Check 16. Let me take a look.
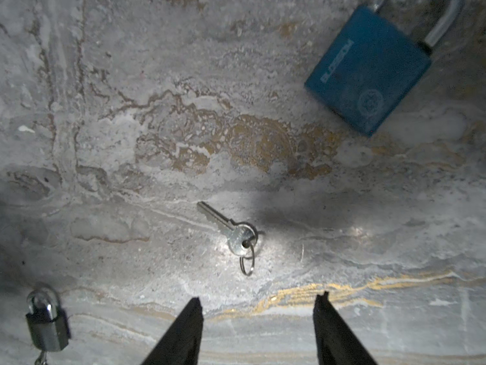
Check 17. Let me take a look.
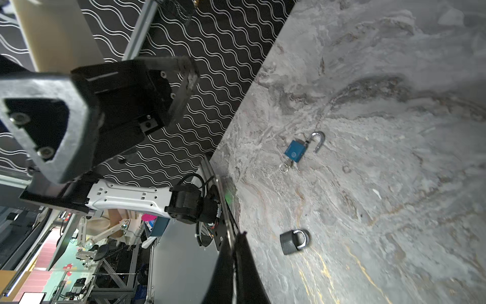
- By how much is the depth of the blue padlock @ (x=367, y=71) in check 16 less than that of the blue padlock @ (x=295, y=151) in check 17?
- 10.3 inches.
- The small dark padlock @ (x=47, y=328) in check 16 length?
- About 2.0 inches.
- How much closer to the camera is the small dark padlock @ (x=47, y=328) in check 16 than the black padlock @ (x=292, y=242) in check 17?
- 4.2 inches.
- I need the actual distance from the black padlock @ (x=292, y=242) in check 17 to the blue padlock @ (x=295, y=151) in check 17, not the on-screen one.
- About 6.2 inches.
